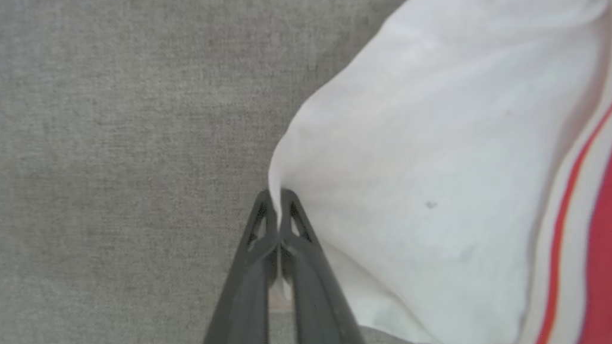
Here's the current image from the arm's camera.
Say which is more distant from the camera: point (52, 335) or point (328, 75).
Farther: point (52, 335)
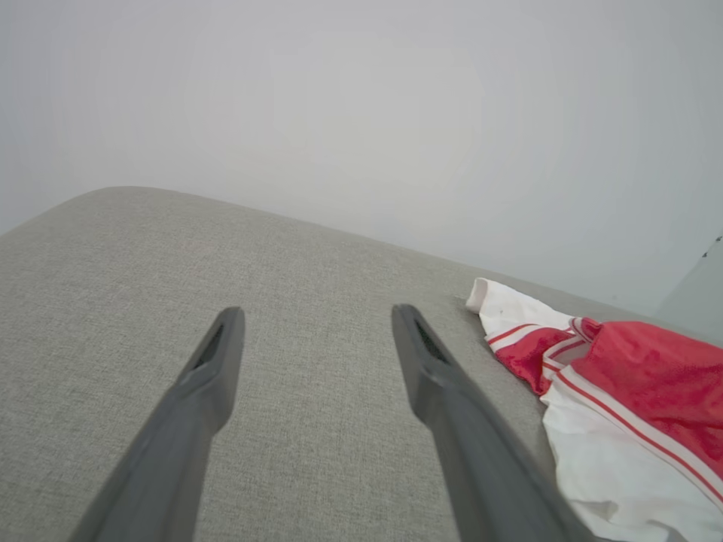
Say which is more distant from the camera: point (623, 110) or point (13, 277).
Farther: point (623, 110)
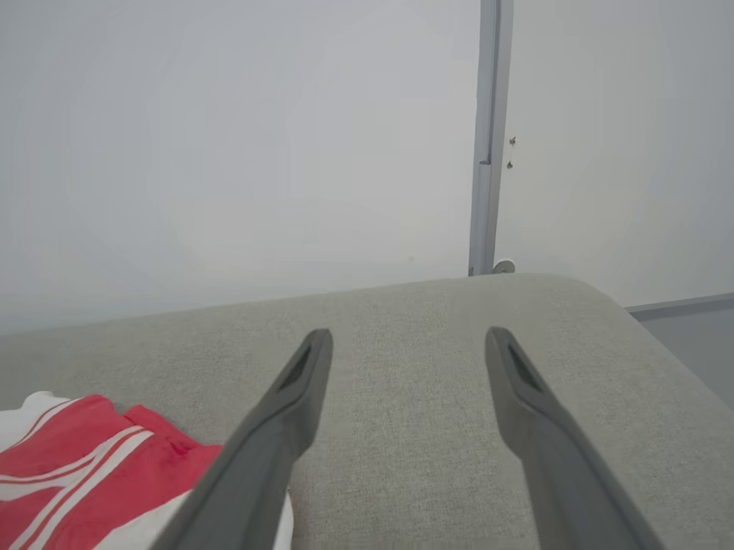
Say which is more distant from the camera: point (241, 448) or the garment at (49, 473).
Farther: the garment at (49, 473)
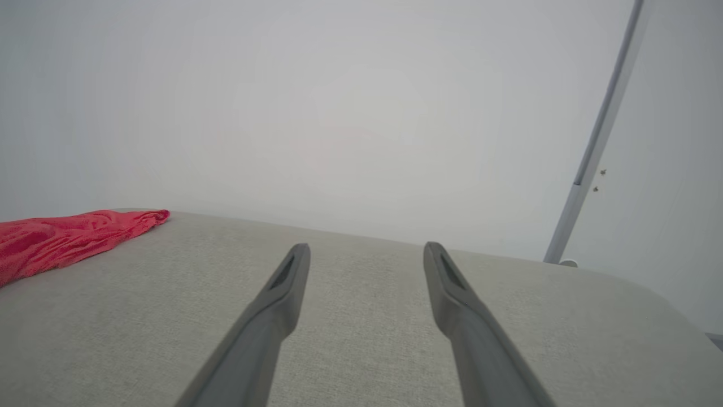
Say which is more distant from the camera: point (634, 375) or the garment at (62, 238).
Farther: the garment at (62, 238)
